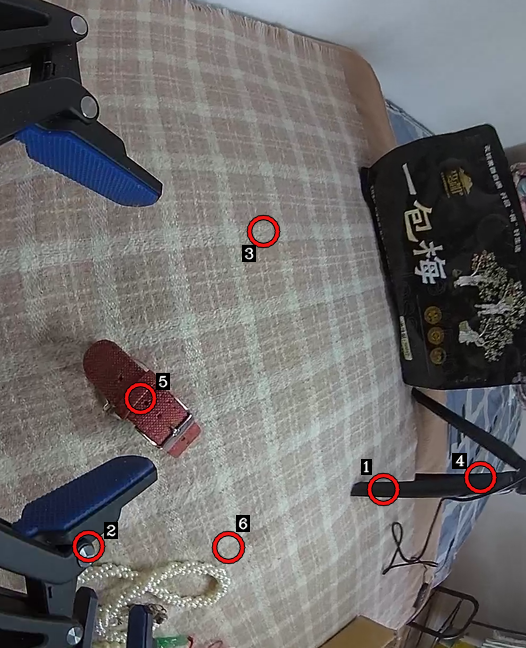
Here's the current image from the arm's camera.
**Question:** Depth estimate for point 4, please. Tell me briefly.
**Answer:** 22 cm from the camera.

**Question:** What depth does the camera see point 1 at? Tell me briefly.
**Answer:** 27 cm, roughly.

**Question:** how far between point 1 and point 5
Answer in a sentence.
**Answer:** That's roughly 26 cm.

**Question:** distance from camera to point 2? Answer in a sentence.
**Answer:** The camera is 6 cm from point 2.

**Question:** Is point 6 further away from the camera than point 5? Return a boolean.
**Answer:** true

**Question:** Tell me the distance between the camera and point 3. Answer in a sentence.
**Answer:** It's 21 cm away.

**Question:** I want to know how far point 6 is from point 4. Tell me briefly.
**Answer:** About 23 cm, straight-line.

